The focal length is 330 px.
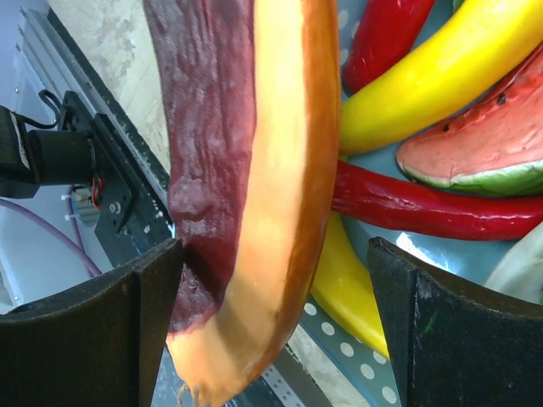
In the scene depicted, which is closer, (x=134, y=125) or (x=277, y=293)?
(x=277, y=293)

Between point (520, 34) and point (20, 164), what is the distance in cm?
38.3

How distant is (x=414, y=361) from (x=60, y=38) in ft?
1.865

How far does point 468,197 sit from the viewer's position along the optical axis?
0.148m

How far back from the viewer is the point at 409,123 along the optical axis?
0.154 metres

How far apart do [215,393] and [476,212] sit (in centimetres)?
13.8

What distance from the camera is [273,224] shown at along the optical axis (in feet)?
0.382

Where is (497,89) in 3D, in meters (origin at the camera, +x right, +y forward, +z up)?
(0.097, 0.144, 0.052)

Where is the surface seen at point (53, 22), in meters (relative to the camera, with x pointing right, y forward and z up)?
(-0.315, 0.464, 0.262)

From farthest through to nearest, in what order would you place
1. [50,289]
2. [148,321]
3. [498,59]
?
[50,289] → [498,59] → [148,321]

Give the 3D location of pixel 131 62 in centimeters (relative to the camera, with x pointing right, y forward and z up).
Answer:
(-15.4, 35.0, 15.5)

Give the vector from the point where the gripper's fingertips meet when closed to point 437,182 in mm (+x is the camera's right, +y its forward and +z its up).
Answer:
(76, 5, 28)

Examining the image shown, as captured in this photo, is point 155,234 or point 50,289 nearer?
point 155,234

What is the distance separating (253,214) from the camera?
0.399ft

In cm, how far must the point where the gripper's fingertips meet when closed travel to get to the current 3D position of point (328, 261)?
5.1

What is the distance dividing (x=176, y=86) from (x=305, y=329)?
187 mm

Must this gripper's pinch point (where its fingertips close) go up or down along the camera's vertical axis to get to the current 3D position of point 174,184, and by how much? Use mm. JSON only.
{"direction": "up", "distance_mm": 26}

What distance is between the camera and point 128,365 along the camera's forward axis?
0.310 ft

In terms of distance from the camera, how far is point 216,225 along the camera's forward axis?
138mm

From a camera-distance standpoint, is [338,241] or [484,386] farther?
[338,241]

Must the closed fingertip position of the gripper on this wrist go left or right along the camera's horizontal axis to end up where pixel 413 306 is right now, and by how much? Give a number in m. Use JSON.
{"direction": "right", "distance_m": 0.042}

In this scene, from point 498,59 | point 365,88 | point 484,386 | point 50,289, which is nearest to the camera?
point 484,386

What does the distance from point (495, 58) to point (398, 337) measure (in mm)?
114

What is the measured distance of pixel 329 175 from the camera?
0.378ft

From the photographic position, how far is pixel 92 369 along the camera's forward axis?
0.249ft

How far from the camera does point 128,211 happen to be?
0.371m

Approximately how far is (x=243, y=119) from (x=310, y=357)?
19.5cm
